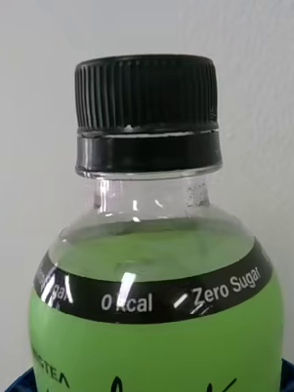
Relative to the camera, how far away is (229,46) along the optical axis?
0.260 meters

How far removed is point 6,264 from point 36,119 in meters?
0.165

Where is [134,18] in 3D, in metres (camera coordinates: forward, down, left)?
(0.282, -0.124, 0.008)

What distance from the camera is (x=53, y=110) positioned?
33.2cm

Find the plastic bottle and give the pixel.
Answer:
(157, 382)

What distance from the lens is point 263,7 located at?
246 mm

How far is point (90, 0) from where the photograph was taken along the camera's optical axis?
29.3 centimetres

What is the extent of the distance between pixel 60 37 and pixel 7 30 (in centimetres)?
5.3

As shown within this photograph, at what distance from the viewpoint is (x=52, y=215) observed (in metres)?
0.364

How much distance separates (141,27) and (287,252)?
0.193 metres

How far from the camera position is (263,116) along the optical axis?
26.2cm

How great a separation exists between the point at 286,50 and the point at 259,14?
0.028 metres

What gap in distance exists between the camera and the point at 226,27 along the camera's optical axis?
0.847 feet

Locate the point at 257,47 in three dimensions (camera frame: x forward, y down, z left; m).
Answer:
(0.253, -0.095, -0.071)

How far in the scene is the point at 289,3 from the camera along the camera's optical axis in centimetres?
23.9
